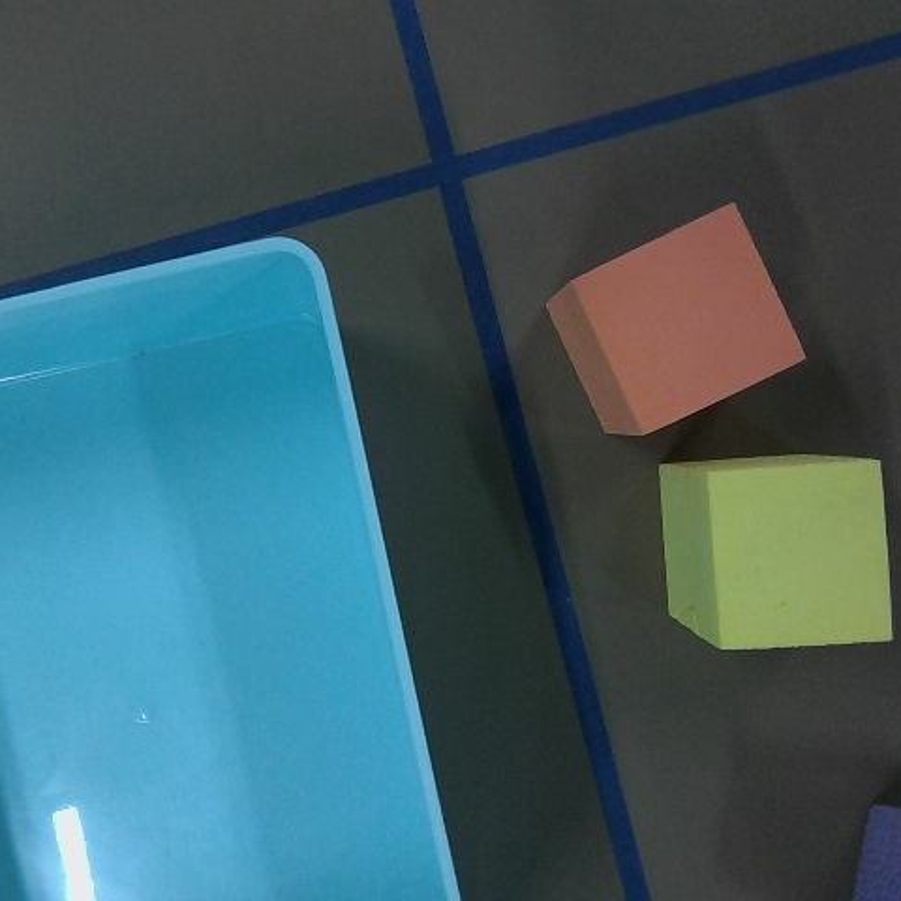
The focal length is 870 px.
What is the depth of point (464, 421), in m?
0.36
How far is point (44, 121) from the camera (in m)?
0.37
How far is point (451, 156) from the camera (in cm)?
36.0
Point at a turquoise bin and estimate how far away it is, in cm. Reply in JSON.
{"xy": [83, 656], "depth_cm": 37.3}
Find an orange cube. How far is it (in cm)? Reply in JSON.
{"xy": [667, 329], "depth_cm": 30.4}
